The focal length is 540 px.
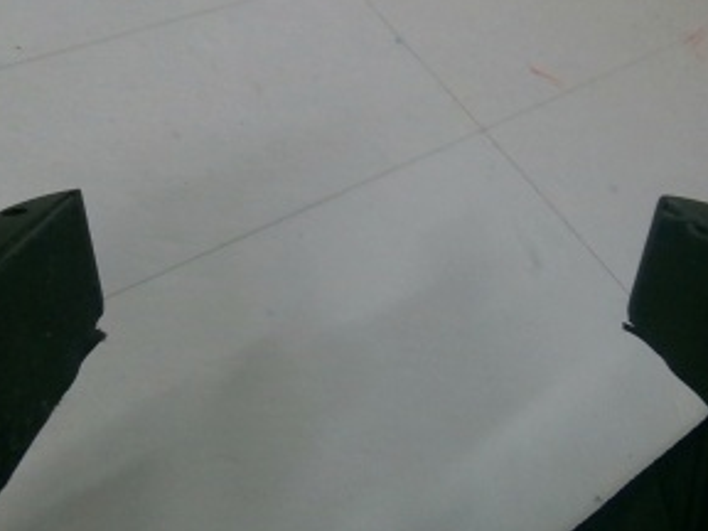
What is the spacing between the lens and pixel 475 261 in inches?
6.31

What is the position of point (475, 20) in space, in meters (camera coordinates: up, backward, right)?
(0.098, -0.214, 0.048)

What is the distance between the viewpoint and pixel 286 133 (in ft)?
0.562

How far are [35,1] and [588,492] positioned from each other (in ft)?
0.761

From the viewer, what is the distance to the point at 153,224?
0.488 ft

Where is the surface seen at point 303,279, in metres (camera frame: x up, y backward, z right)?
(-0.004, -0.149, -0.014)

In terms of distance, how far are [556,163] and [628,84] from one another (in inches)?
2.24

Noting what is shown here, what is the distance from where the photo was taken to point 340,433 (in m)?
0.131

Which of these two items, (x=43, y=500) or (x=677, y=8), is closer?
(x=43, y=500)

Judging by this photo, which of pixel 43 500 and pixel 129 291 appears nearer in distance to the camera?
pixel 43 500

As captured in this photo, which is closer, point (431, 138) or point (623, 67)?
point (431, 138)

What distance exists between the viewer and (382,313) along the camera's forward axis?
14.8 centimetres

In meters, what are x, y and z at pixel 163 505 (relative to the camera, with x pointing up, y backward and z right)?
(-0.054, -0.117, -0.043)

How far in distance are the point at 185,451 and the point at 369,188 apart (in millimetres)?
92

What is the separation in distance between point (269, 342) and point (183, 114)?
82 mm

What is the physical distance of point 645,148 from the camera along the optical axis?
0.194m

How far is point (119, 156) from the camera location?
158 mm

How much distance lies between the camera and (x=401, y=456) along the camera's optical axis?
0.131 meters

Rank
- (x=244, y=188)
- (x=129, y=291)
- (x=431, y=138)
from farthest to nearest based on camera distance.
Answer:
(x=431, y=138) > (x=244, y=188) > (x=129, y=291)

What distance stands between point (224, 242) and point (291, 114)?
5.3 centimetres

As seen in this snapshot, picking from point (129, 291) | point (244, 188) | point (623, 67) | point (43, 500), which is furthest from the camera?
point (623, 67)

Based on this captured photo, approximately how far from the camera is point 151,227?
14.8 centimetres

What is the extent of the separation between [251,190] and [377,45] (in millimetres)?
81
